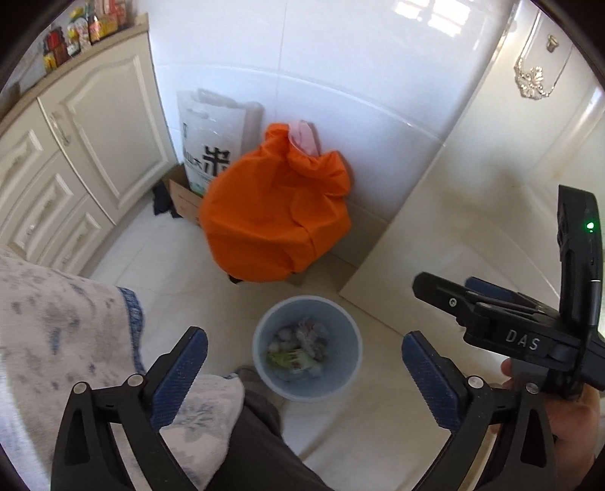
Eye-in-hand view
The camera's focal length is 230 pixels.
How far off is the white paper bag near (212, 140) from whoever took this picture in centimetres? Number only. 50.1
30 centimeters: is the waste bin near (350, 372) farther than that from the camera? (Y/N) Y.
whats closer to the camera the spot at pixel (174, 171) or the spot at pixel (166, 216) spot at pixel (174, 171)
Given 20 centimeters, is the spot at pixel (235, 184) nearer the camera than that? (Y/N) N.
